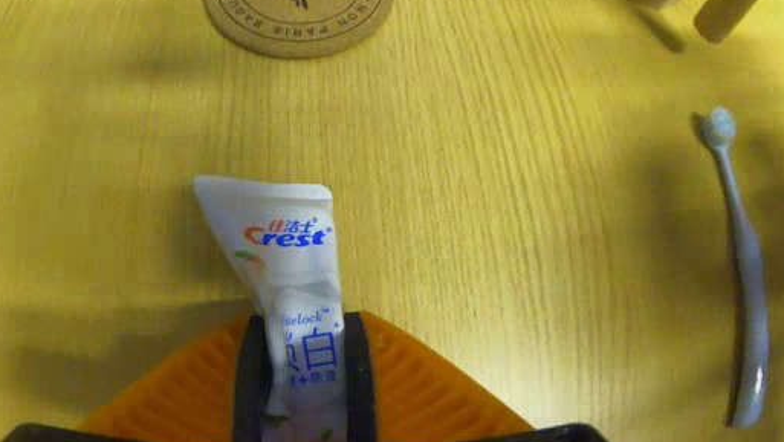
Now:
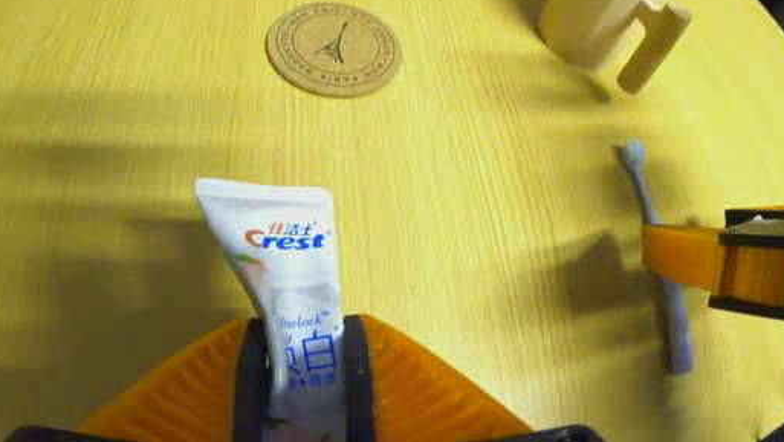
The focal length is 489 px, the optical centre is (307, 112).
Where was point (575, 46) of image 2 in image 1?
out of view
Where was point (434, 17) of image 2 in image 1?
out of view
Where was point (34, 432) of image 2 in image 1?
on the gripper
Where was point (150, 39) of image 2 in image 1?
out of view
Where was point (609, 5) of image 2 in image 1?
out of view
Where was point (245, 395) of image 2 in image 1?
on the gripper
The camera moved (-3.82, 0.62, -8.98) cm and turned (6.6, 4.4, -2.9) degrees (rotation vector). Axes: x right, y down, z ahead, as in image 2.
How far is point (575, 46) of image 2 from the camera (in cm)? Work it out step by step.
Match in image 1: out of view, so can't triangulate
Depth ~ 34.0 cm
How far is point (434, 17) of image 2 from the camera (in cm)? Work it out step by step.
Match in image 1: out of view, so can't triangulate
Depth ~ 36.7 cm
